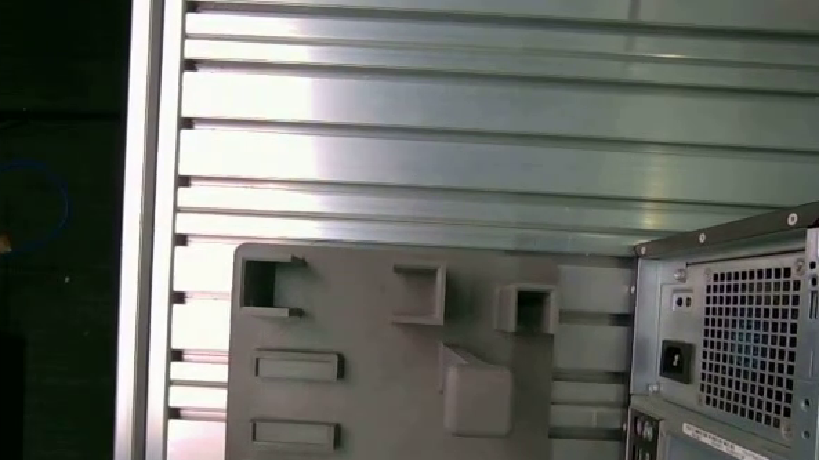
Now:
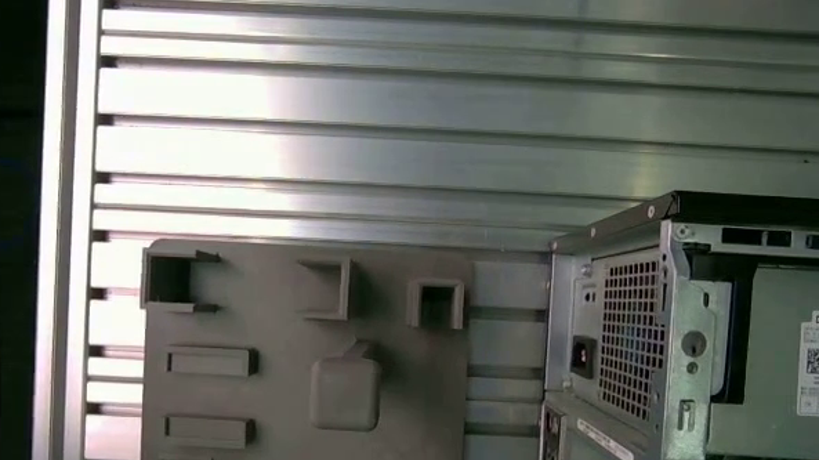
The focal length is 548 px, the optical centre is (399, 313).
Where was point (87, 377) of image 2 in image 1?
[169, 381]
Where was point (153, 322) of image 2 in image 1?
[239, 327]
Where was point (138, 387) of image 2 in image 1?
[221, 391]
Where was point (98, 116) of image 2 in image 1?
[181, 120]
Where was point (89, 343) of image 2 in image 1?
[171, 347]
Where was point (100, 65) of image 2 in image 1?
[183, 69]
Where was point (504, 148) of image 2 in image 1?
[589, 153]
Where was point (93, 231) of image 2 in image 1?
[175, 235]
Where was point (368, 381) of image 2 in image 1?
[506, 389]
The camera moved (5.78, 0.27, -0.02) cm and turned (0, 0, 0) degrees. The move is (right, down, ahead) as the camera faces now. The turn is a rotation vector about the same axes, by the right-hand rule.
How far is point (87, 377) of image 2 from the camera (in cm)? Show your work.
Match in image 1: (169, 381)
Lens distortion: small
With the camera's turn undone = (169, 381) rotated by (0, 0, 0) degrees = (169, 381)
Shift in x = 169 - 87 = 82 px
Pixels from centre = 169 - 399 = -230 px
Depth = (focal length × move right - pixels from centre × move ahead) / shift = (548 × 5.78 - (-230) × (-0.02)) / 82 = (3167.44 - 4.6) / 82 = 3162.84 / 82 = 38.6 cm
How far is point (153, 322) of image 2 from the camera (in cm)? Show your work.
Match in image 1: (239, 327)
Lens distortion: small
With the camera's turn undone = (239, 327) rotated by (0, 0, 0) degrees = (239, 327)
Shift in x = 239 - 153 = 86 px
Pixels from centre = 239 - 399 = -160 px
Depth = (focal length × move right - pixels from centre × move ahead) / shift = (548 × 5.78 - (-160) × (-0.02)) / 86 = (3167.44 - 3.2) / 86 = 3164.24 / 86 = 36.8 cm
